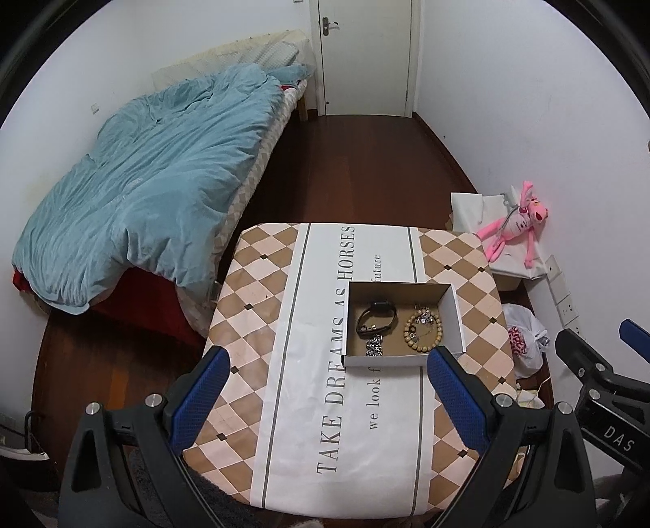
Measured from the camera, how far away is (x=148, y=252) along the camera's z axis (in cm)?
40.0

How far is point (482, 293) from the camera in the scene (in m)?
0.439

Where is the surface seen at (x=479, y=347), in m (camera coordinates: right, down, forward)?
(0.275, 0.127, 0.378)

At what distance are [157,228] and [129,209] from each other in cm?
9.3

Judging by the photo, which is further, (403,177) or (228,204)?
(403,177)

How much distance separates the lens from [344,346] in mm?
330

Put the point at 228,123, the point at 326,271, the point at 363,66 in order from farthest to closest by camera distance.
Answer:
the point at 363,66 > the point at 228,123 > the point at 326,271

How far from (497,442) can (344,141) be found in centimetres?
199.5

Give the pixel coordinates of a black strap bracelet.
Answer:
(376, 318)

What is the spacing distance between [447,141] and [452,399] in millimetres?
1934

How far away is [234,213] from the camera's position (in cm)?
64.0

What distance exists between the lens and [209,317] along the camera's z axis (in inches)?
21.43

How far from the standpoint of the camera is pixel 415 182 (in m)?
1.394

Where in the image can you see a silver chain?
[374, 346]

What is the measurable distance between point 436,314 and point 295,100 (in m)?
1.506

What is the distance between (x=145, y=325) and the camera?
0.663 meters

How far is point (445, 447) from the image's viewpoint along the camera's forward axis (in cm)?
29.0

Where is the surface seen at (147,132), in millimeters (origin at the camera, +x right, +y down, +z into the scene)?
(-1082, -872, 1023)

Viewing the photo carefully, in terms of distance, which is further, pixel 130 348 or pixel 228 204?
pixel 130 348
